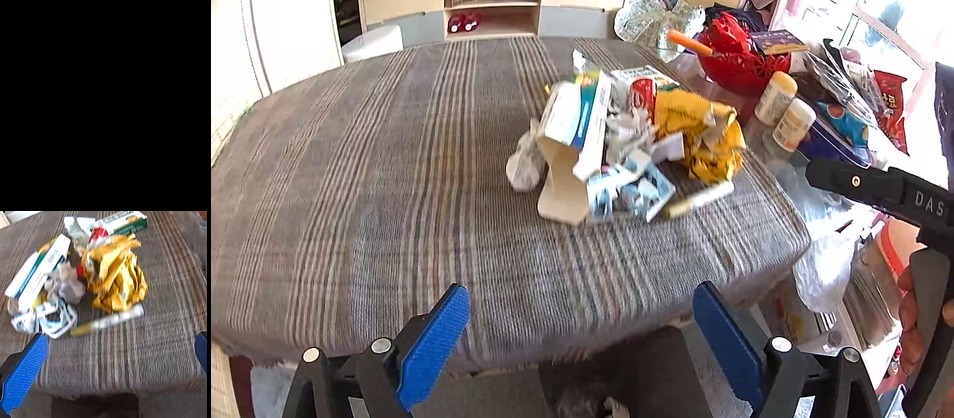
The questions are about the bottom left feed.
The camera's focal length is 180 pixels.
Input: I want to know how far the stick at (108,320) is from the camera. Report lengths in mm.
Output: about 243 mm
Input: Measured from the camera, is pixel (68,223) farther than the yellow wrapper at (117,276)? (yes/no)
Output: yes
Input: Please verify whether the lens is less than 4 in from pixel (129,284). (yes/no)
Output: no
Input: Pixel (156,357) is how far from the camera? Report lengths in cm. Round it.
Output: about 21 cm
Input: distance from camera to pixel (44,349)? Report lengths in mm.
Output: about 114 mm
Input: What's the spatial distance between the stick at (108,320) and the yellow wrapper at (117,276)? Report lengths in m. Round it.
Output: about 0.06 m
